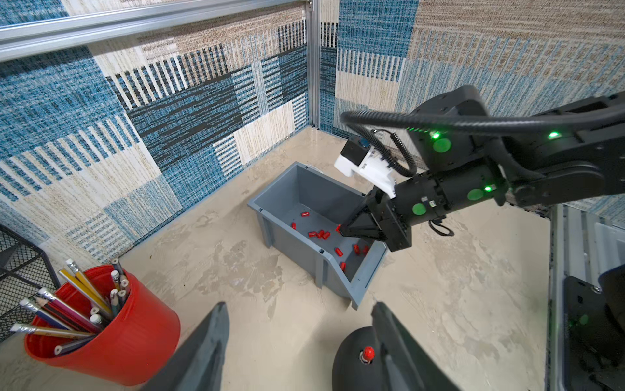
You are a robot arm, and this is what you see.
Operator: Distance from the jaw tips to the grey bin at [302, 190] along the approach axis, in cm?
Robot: 41.4 cm more.
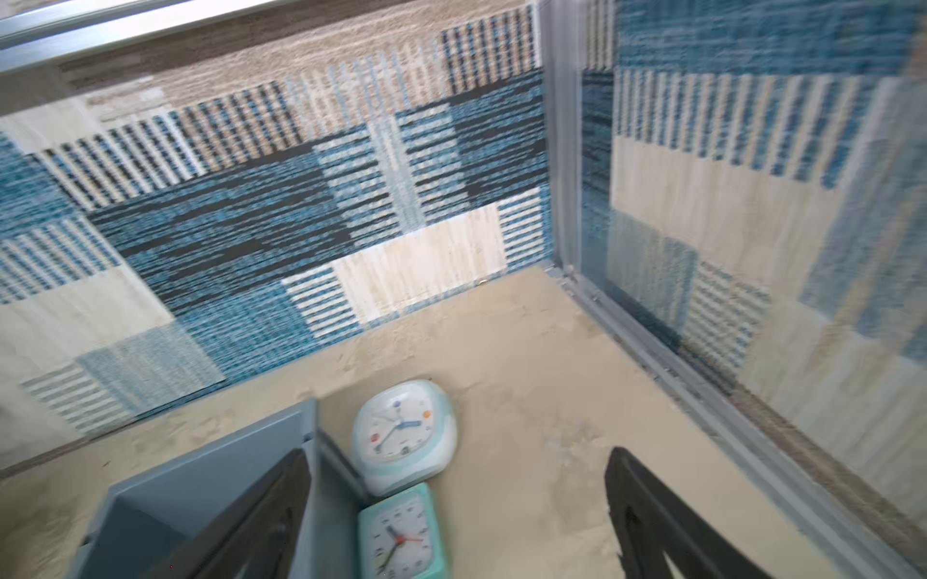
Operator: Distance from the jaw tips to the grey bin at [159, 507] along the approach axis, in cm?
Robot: 8.9 cm more.
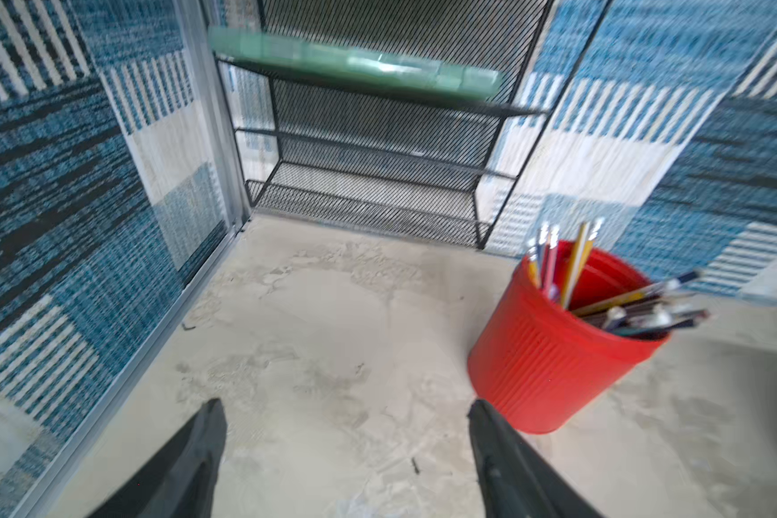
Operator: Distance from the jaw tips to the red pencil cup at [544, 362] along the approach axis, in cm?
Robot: 11.4 cm more.
